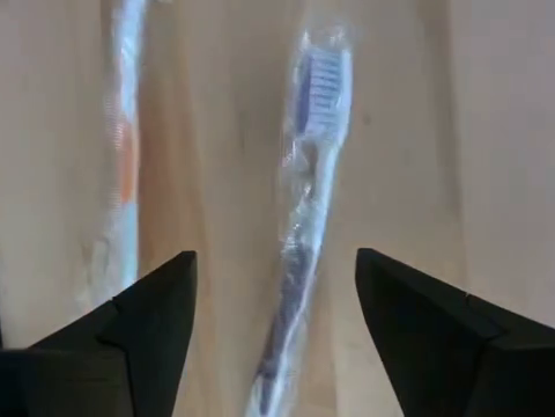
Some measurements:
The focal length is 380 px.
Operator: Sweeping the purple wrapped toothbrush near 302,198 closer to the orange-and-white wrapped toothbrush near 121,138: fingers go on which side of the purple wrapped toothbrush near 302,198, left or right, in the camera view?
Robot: right
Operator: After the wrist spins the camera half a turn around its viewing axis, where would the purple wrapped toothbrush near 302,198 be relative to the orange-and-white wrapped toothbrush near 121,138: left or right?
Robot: left
